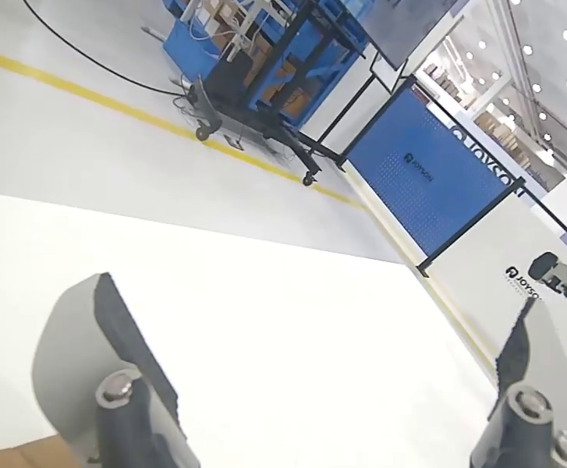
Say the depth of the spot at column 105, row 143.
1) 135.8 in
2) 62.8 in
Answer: 2
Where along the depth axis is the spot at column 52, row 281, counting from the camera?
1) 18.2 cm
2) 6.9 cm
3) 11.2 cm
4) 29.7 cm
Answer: 4
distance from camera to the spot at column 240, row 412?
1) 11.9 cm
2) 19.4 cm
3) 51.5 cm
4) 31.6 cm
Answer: 4
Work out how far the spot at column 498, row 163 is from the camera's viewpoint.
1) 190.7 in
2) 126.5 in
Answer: 2
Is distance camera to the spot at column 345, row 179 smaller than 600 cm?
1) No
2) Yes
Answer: 2
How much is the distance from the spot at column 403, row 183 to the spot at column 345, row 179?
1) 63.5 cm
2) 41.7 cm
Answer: 1
